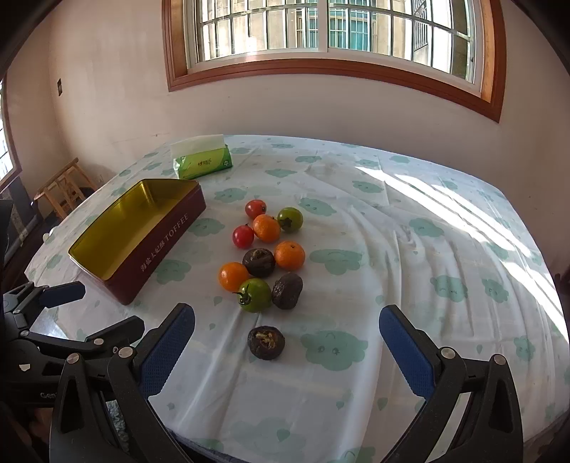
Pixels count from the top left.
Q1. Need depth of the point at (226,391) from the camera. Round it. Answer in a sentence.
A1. In camera coordinates, the point at (226,391) has a depth of 17 cm.

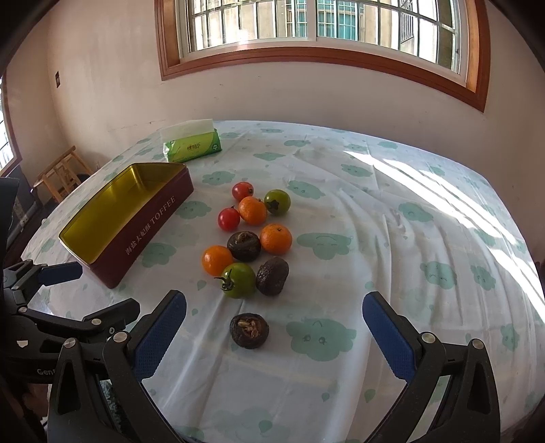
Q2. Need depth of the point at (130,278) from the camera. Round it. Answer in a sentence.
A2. In camera coordinates, the point at (130,278) has a depth of 23 cm.

